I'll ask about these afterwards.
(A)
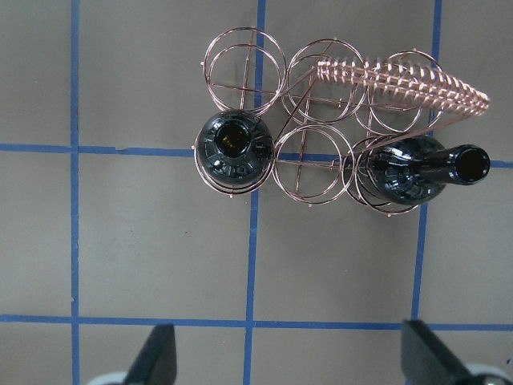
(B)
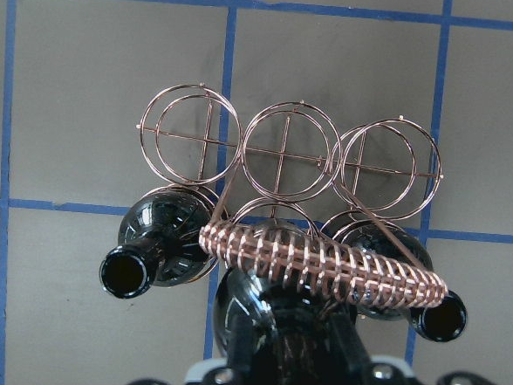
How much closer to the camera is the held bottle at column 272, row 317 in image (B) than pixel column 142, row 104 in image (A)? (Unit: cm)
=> 33.3 cm.
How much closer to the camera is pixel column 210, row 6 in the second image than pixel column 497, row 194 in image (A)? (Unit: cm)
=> 8.1 cm.
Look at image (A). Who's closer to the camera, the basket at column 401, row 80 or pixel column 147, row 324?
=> The basket at column 401, row 80.
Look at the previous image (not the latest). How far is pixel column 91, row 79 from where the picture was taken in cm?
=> Around 48.7 cm.
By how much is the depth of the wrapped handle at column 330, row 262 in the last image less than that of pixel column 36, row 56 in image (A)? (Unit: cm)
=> 34.4 cm.
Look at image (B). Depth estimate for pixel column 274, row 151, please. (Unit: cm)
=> Around 45.0 cm.
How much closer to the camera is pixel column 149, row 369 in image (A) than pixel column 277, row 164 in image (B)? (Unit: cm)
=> 34.3 cm.
